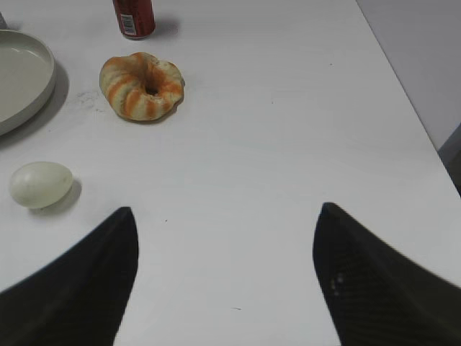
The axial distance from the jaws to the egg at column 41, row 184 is 19.7 centimetres.
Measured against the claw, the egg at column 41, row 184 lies left.
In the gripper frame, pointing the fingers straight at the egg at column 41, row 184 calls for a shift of 17.1 centimetres left and 8.5 centimetres down.
